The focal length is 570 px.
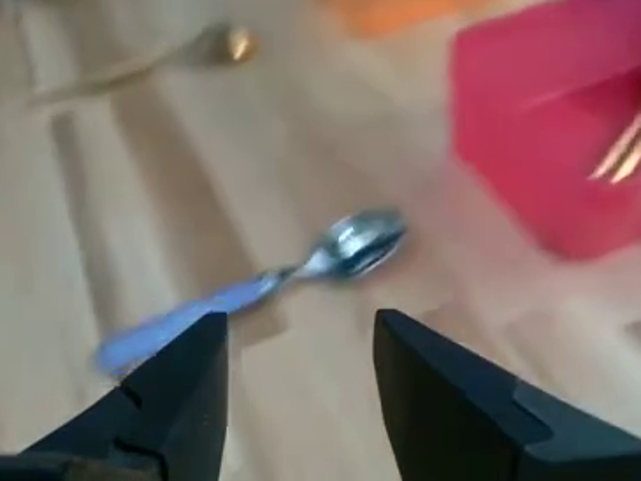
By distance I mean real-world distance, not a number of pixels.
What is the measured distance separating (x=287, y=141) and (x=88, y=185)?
12.8 cm

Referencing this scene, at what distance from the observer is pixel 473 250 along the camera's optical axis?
308mm

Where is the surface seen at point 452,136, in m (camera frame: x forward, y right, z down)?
(0.342, 0.075, -0.061)

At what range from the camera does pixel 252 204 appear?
0.330 meters

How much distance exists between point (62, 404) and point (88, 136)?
19.3 centimetres

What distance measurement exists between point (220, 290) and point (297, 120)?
0.456 feet

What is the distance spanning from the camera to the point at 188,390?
0.070 m

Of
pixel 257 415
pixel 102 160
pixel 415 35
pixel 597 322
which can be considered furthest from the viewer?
pixel 415 35

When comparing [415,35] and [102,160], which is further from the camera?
[415,35]

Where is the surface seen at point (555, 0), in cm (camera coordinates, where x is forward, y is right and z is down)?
(33.2, 12.8, -13.3)

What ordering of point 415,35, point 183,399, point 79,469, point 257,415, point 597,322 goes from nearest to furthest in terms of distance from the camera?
point 79,469 → point 183,399 → point 257,415 → point 597,322 → point 415,35

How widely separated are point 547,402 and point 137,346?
229 millimetres

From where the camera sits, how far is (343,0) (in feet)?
1.378

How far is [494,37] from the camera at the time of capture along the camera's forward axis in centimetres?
32.8

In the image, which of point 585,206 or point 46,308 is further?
point 46,308

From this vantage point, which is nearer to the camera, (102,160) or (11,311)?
(11,311)

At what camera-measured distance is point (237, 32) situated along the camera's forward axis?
1.401ft

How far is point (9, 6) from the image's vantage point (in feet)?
1.591

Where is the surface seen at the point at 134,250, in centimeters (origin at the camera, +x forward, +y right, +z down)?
(31.1, -10.5, 0.5)

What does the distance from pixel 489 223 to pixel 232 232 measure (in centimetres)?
13.8

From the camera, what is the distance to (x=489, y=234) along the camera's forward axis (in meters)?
0.313

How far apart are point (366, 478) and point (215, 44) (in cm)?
32.6

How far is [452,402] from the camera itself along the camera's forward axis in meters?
0.076
